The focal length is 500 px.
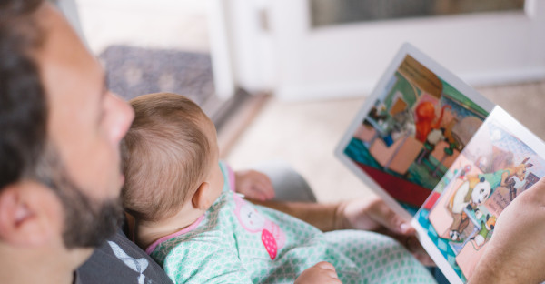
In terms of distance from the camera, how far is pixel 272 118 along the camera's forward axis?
2430mm

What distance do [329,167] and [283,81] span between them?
2.04 feet

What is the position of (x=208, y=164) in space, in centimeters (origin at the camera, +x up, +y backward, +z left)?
(-4, -93, 12)

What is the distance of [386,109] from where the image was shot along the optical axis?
1152 millimetres

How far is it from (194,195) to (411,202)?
1.58 ft

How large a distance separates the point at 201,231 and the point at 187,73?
1897 mm

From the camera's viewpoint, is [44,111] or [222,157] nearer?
[44,111]

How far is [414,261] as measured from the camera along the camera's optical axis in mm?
1085

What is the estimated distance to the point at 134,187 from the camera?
0.86 meters

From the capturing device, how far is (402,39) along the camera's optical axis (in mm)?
2385

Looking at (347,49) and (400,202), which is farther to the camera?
(347,49)

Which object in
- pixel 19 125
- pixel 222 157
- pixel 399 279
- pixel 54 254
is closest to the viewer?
pixel 19 125

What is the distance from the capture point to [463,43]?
2.38m

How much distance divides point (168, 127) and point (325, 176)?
1263 millimetres

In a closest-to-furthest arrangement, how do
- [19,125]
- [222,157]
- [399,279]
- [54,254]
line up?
[19,125]
[54,254]
[399,279]
[222,157]

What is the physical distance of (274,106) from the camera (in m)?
2.51

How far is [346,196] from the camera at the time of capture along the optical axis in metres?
1.95

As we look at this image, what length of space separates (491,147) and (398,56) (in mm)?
301

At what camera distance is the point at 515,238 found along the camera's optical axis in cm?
78

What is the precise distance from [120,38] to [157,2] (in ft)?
1.80

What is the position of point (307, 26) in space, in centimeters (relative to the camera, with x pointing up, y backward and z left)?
(54, -236, -16)

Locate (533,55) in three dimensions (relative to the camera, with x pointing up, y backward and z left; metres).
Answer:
(0.41, -2.41, -1.25)
